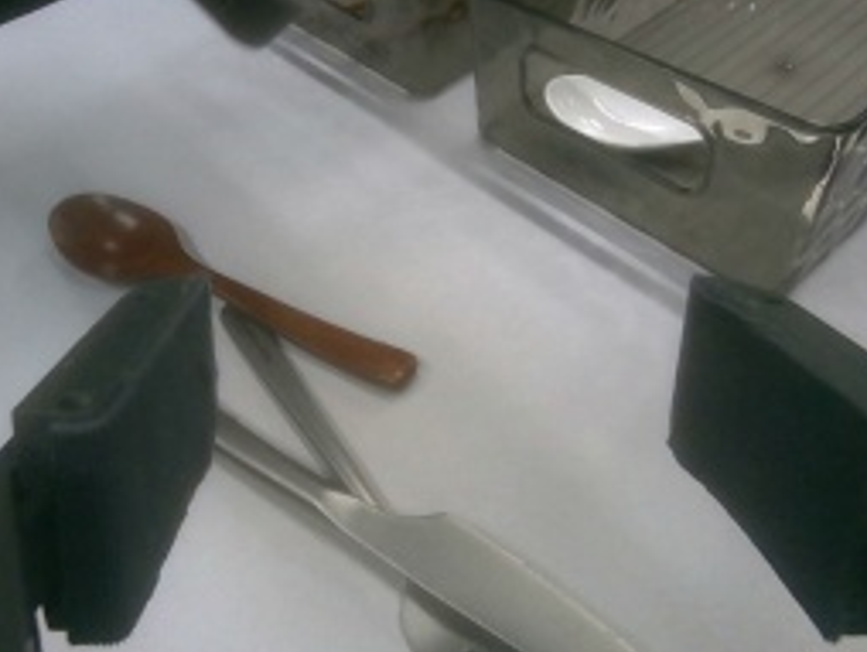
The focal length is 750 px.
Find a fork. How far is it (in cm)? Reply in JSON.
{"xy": [435, 636], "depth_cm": 19.9}
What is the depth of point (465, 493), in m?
0.229
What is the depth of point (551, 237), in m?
0.296
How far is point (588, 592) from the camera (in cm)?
20.4
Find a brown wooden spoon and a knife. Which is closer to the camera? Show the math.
Brown wooden spoon: pixel (114, 237), depth ≈ 30.5 cm
Knife: pixel (445, 558), depth ≈ 20.6 cm
Compare the depths: 20.6 < 30.5
Answer: knife
